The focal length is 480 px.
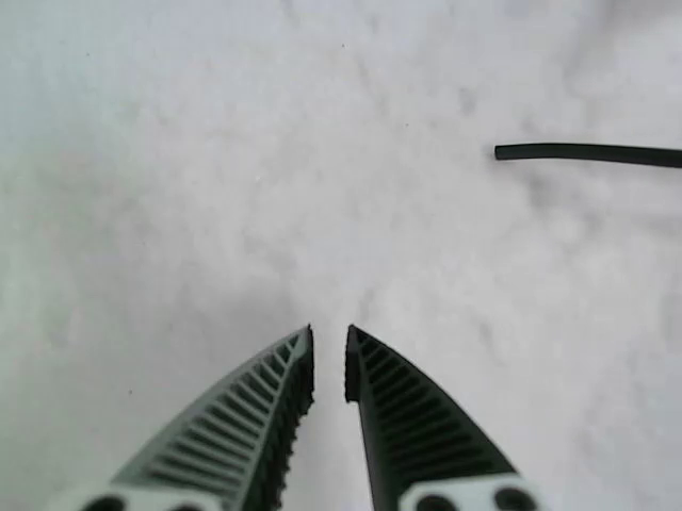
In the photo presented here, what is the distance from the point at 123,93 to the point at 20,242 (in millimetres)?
58

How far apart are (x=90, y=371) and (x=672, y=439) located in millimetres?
169

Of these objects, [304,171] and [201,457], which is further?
[304,171]

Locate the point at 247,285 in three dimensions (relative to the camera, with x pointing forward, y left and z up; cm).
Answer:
(14.4, 2.4, -1.1)

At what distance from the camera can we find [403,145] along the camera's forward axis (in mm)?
138

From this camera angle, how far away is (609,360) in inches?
5.17

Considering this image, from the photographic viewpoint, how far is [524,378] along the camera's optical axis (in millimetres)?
134

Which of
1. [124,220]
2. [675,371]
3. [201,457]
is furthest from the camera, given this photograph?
[124,220]

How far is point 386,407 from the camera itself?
96mm

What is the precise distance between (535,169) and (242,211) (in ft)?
0.275

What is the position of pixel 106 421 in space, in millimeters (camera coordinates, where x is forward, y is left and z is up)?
(150, 69, -53)

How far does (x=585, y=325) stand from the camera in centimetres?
13.2

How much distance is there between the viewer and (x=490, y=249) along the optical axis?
0.443 ft

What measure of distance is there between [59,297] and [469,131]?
13.4 centimetres

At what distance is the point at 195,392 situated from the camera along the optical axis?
146 millimetres

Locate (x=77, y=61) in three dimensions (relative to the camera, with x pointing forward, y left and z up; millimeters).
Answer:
(153, 79, 59)

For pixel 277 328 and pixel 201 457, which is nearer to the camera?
pixel 201 457

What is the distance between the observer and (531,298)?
0.134 m

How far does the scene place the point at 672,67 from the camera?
0.420 ft

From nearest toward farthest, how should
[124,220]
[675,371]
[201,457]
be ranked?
1. [201,457]
2. [675,371]
3. [124,220]

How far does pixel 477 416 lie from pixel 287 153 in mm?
93

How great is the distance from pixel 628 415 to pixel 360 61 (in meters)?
0.122

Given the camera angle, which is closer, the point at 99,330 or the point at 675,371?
the point at 675,371
